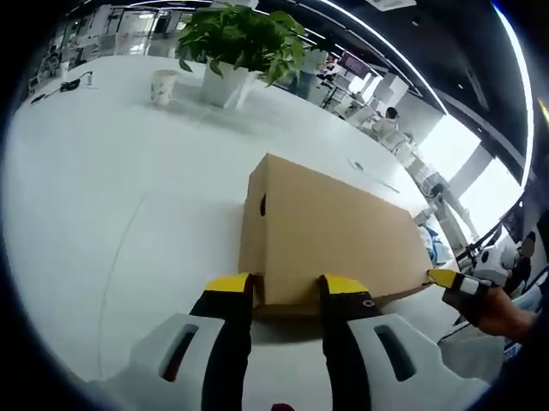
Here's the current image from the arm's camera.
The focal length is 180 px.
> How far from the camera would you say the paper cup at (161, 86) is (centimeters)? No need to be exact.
28
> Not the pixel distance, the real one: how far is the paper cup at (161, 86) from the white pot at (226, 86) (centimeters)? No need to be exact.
17
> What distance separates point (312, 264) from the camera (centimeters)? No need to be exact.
12
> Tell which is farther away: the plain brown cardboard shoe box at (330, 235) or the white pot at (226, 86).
white pot
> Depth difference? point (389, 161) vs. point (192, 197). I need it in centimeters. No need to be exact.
70
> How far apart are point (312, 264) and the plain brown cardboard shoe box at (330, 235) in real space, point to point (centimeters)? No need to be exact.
4
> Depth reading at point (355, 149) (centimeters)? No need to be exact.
70
